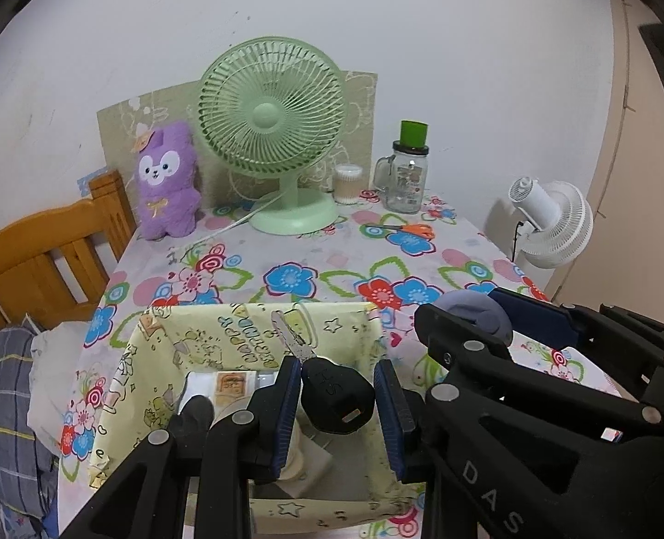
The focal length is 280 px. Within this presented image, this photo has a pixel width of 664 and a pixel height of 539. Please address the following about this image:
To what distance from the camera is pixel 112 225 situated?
47.7 centimetres

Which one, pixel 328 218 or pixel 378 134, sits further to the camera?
pixel 378 134

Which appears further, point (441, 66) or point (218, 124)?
point (441, 66)

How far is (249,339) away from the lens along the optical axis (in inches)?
8.79

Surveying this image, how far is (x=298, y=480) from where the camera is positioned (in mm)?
157

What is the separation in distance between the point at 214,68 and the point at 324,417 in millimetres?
405

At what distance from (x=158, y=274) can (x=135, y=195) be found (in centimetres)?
25.7

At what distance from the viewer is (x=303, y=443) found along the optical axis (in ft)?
0.592

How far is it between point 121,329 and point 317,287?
28.4 centimetres

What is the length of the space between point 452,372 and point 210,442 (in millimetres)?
74

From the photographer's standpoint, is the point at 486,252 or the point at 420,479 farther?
the point at 486,252

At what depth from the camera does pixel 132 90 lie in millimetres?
374

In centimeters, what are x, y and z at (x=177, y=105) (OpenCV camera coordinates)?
(-30.4, -33.2, 43.0)

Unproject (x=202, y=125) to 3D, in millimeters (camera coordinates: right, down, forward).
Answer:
(-185, -212, 342)

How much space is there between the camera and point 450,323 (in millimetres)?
104

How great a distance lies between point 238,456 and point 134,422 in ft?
0.532

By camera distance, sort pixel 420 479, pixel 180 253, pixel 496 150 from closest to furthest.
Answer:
pixel 420 479
pixel 180 253
pixel 496 150

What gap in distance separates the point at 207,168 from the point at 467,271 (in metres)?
0.537

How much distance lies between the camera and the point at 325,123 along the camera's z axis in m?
0.353

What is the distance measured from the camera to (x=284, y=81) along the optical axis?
0.977ft

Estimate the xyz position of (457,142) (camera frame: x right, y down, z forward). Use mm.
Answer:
(327, -341, 643)

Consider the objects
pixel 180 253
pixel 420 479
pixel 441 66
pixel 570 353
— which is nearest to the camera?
pixel 420 479

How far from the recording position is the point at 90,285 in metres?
0.541
